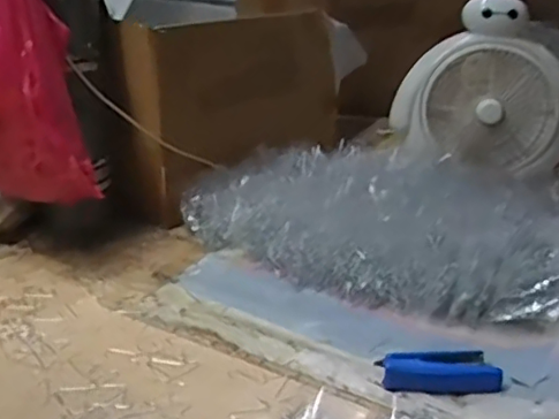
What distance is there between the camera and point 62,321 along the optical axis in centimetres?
66.0

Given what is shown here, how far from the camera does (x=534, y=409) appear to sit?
0.554 meters

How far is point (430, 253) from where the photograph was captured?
0.710 metres

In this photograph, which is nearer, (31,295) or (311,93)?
(31,295)

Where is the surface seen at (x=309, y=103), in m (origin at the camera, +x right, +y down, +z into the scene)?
(0.049, -0.173, 1.074)

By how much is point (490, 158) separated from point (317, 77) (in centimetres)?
29.4

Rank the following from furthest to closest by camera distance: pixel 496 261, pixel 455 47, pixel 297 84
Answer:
pixel 297 84 > pixel 455 47 > pixel 496 261

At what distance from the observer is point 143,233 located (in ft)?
2.741

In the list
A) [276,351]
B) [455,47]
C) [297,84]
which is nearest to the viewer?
[276,351]

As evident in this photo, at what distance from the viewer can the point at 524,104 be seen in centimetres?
89.8

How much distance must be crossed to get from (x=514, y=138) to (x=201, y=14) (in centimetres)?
134.7

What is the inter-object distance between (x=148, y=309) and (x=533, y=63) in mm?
612

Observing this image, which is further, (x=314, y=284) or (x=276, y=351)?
(x=314, y=284)

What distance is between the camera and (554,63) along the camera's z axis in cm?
90.3

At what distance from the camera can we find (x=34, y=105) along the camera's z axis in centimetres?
66.5

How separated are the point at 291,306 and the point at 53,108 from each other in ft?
1.050

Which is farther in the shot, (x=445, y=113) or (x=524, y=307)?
(x=445, y=113)

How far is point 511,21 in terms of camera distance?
0.897 meters

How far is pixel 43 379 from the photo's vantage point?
22.97 inches

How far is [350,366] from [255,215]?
0.231 m

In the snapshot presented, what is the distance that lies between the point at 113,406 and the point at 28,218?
1.113 feet

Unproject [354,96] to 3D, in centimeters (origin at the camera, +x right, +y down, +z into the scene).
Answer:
(17.1, -26.0, 151.2)

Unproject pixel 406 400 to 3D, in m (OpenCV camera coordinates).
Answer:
(0.105, 0.157, 0.568)
